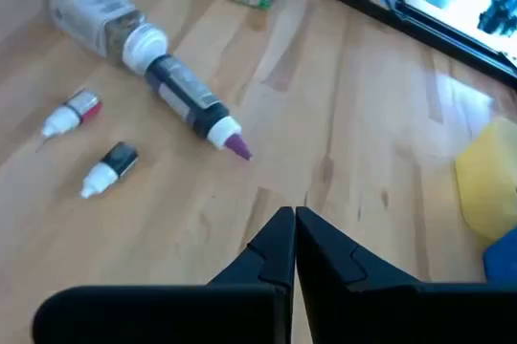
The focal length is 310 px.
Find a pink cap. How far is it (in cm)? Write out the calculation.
Position in the image: (236, 143)
Edges: (229, 137), (250, 152)
Size in pixels = √((250 − 229)² + (152 − 137)²) = 26 px
Real size ≈ 2.2 cm
Depth = focal length × real size / size in pixels = 310 × 2.2 / 26 = 26.2 cm
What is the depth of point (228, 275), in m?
0.062
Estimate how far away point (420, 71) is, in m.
0.492
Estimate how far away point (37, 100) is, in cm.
24.9
